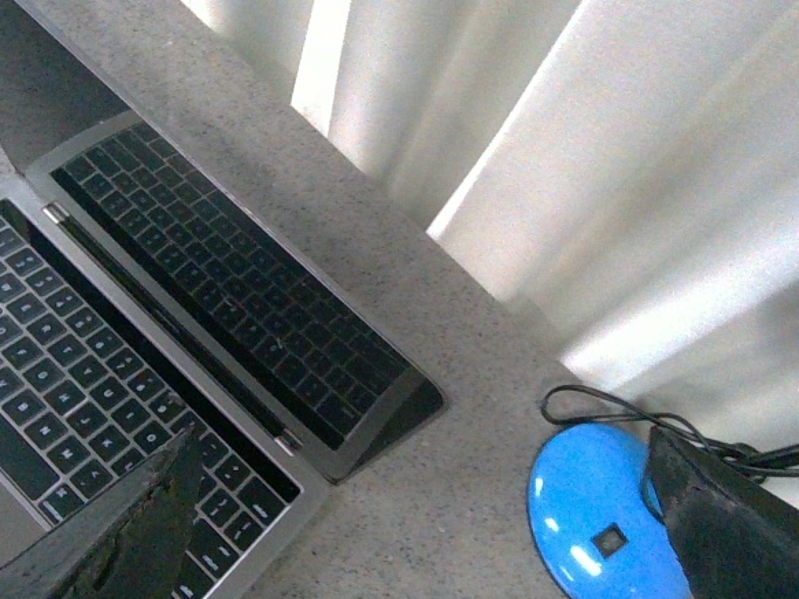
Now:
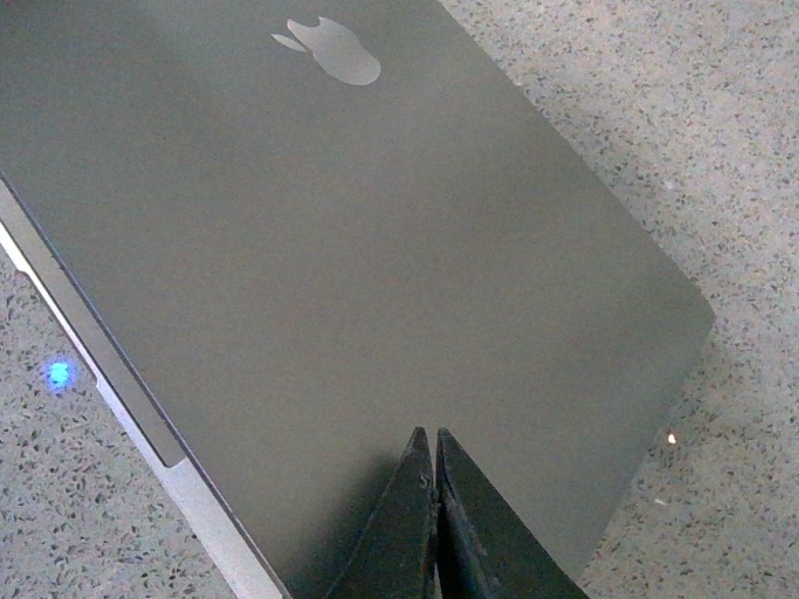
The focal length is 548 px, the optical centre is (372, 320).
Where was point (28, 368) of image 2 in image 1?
out of view
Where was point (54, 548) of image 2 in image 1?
out of view
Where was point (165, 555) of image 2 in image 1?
out of view
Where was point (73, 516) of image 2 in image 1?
out of view
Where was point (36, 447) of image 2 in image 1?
out of view
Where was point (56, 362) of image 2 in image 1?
out of view
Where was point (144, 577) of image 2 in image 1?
out of view
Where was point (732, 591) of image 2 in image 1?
out of view
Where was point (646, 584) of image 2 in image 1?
out of view
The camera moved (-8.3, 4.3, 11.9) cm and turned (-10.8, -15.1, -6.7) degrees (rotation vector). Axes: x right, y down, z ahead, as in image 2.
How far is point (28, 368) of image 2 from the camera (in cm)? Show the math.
In image 1: out of view, so can't triangulate
Depth by eye ≈ 20.1 cm
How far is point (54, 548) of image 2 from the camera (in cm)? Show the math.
In image 1: out of view, so can't triangulate
Depth by eye ≈ 18.7 cm
